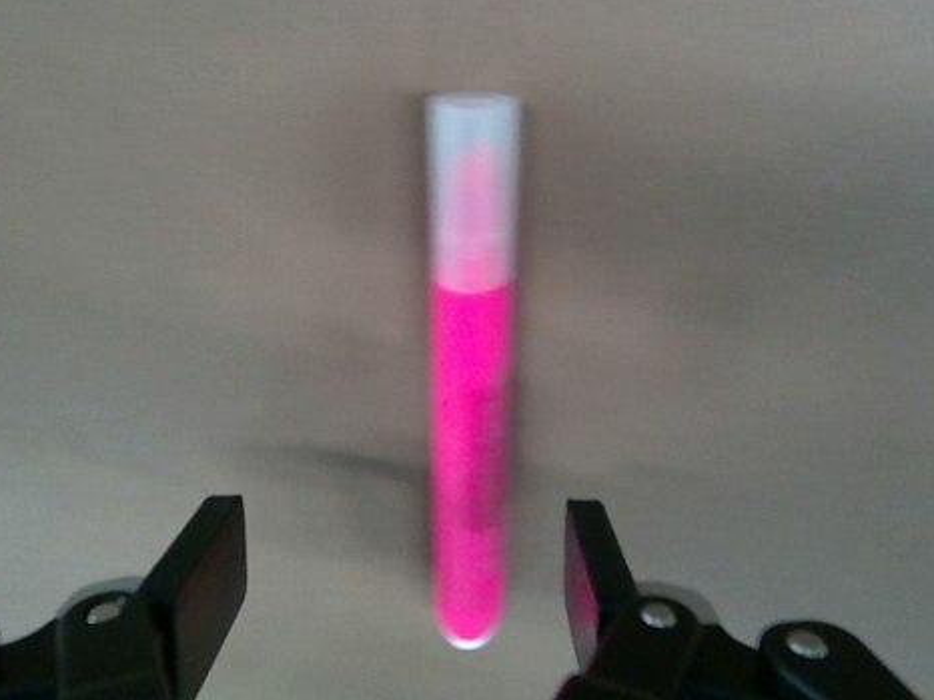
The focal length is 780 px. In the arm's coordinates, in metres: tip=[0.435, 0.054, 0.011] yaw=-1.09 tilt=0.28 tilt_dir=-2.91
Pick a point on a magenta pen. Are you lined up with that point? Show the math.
Magenta pen: at (472, 129)
Spot straight below the gripper: (419, 484)
Error right in the picture ≈ 0.013 m
Error up in the picture ≈ 0.085 m
Picture right, in the arm's axes = (cos(yaw), sin(yaw)) = (cos(-1.09), sin(-1.09)) = (0.462, -0.887)
Picture up, in the arm's axes = (-sin(yaw), cos(yaw)) = (0.887, 0.462)
Move = error right × picture right + error up × picture up = 0.013 × (0.462, -0.887) + 0.085 × (0.887, 0.462) = (0.081, 0.028) m
Target = tip + move = (0.435, 0.054) + (0.081, 0.028) = (0.516, 0.082) m
Length of the move = √(0.081² + 0.028²) = 0.086 m
Lined up (within 0.02 m)? 0.086 ≥ 0.02, so no
